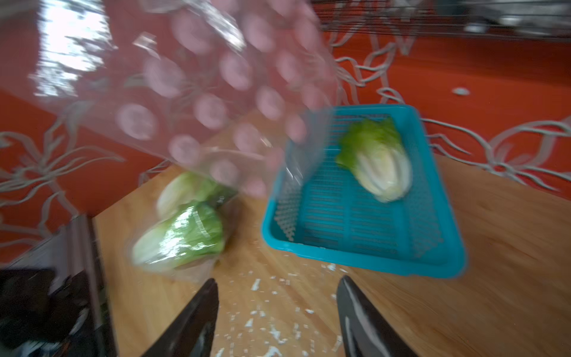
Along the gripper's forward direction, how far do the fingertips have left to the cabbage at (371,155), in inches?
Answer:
12.2
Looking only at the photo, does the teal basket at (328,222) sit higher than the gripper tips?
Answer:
Yes
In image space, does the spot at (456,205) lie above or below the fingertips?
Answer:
Above
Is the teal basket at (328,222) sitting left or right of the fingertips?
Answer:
right
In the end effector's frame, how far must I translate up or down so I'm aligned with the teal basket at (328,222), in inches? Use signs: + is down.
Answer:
+7.1
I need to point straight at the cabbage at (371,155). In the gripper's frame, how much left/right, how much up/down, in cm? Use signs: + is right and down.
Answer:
[+18.0, +5.8]
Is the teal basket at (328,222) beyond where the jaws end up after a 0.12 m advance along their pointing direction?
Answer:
Yes
